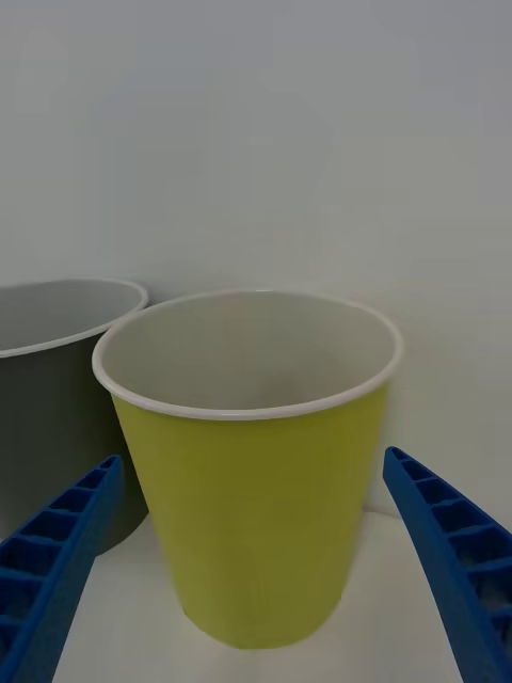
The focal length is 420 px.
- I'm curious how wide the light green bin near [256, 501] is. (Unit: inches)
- approx. 6.8 inches
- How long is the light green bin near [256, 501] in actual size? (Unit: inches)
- approx. 10.9 inches
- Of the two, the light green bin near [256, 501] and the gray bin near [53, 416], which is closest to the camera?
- the light green bin
